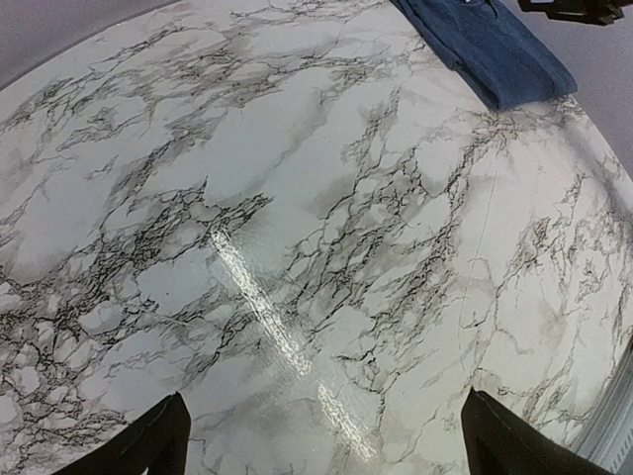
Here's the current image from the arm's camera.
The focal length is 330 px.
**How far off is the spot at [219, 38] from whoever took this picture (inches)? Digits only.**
12.4

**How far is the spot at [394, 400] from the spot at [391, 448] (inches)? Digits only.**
1.6

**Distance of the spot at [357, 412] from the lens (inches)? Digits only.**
8.8

